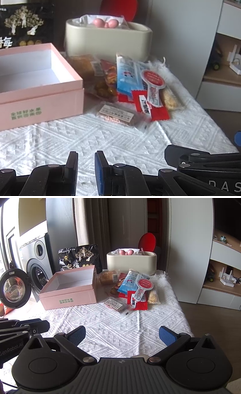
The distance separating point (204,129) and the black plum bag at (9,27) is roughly 50.9cm.
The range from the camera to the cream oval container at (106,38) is 53.7cm.
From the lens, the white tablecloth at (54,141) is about 30.7cm away.
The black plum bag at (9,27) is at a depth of 46.6cm.
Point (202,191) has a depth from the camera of 7.9cm.
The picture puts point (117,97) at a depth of 41.1cm.
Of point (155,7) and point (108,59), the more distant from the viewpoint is point (155,7).
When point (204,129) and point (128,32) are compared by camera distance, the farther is point (128,32).
